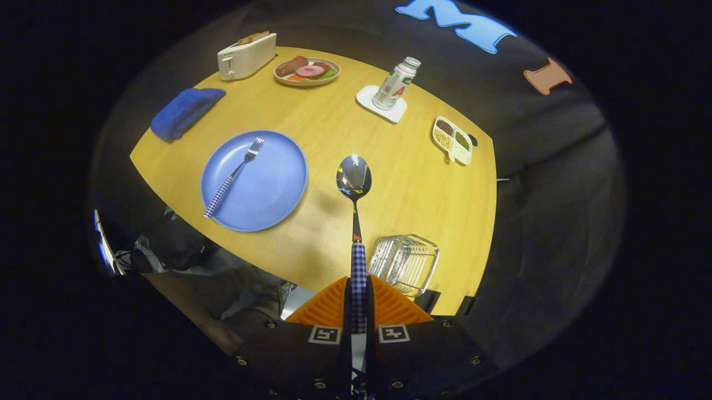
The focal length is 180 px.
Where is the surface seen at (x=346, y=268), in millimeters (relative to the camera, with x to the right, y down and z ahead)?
(-25, 126, 312)

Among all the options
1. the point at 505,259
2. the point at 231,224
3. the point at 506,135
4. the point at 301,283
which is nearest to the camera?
the point at 231,224

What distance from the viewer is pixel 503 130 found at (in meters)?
0.50

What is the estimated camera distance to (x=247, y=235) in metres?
0.28

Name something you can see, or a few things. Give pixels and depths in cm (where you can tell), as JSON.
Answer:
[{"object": "bench", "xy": [400, 183], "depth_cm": 38.2}, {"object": "blue plate", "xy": [272, 189], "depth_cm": 30.0}, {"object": "spoon", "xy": [355, 222]}, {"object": "wire cutlery holder", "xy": [405, 264]}, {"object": "fork", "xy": [228, 180], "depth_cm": 26.7}]

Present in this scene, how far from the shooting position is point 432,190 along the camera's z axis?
402 mm

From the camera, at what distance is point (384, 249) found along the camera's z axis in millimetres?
311

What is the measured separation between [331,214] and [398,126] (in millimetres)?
317

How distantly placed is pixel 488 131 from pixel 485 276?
639 mm

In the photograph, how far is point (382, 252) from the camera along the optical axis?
31.1 centimetres

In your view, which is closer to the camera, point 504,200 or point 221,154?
point 221,154

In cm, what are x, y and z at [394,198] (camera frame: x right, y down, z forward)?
(7.0, -2.1, 36.9)

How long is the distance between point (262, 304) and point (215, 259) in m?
0.35

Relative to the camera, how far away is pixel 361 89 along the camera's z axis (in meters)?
0.44

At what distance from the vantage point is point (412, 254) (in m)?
0.34

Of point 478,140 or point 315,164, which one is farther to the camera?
point 478,140

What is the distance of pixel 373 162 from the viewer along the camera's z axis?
0.38m

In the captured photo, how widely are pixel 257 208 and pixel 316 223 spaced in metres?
0.11
